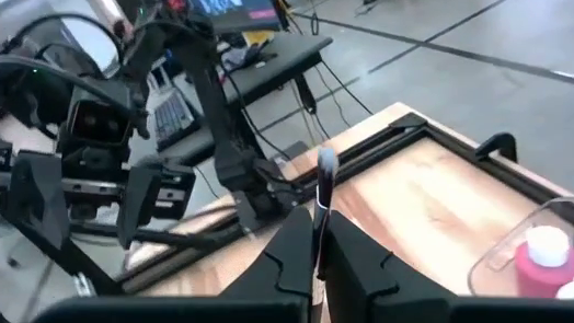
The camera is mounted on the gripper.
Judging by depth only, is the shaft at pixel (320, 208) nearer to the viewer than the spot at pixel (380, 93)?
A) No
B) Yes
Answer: B)
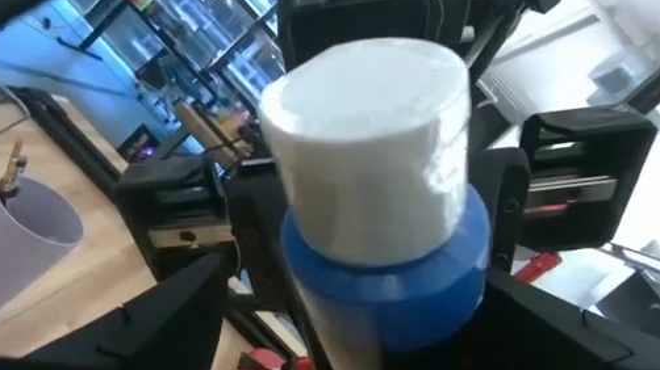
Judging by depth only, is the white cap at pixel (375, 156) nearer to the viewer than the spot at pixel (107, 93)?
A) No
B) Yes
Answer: B)
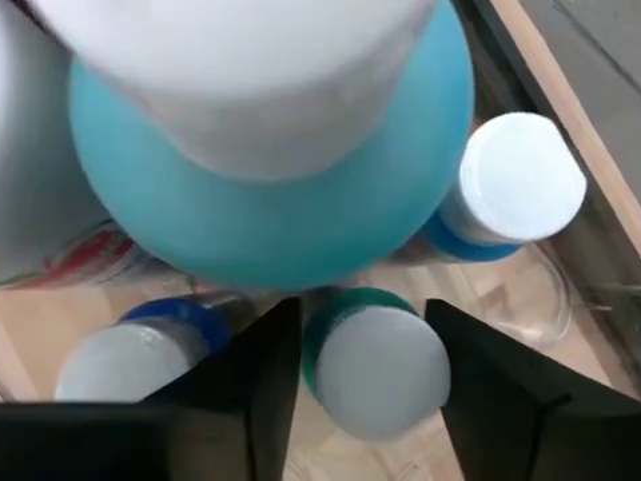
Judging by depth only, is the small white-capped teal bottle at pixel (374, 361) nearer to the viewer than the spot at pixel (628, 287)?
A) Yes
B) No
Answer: A)
